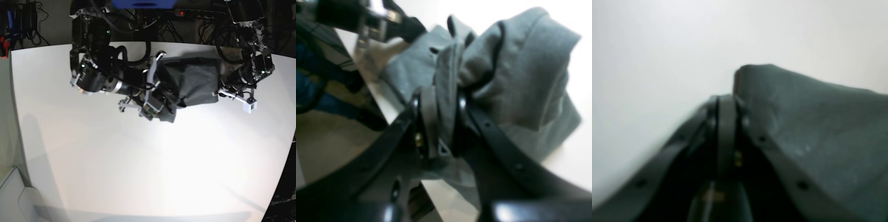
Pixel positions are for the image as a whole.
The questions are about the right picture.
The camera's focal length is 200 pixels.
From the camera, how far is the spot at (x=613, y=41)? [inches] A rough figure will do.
It's 3 in away.

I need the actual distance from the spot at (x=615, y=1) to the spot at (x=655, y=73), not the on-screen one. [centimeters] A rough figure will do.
It comes to 3 cm.

